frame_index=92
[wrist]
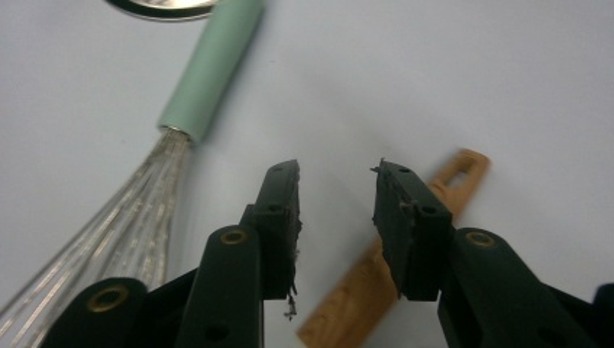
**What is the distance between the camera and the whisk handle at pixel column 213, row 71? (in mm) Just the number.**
165

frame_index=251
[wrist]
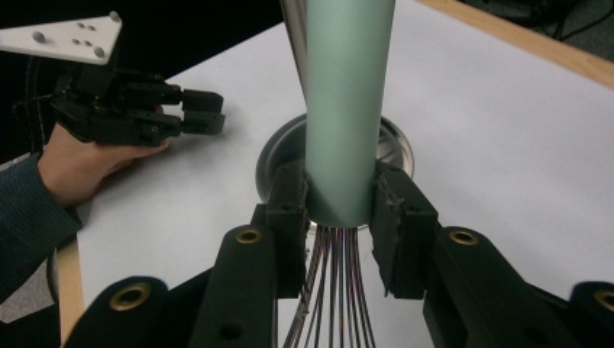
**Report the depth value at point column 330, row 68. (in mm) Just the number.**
86

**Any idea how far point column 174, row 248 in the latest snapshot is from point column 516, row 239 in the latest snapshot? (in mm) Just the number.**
276

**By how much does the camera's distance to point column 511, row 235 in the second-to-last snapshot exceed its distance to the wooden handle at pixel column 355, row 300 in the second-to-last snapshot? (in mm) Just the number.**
31

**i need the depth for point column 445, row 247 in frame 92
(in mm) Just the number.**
73

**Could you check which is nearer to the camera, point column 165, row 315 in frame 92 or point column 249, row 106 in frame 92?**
point column 165, row 315 in frame 92

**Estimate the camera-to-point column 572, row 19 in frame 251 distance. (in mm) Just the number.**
1258

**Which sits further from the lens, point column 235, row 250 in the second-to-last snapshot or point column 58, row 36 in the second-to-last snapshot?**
point column 58, row 36 in the second-to-last snapshot

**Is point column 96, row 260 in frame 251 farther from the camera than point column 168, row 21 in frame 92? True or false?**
True

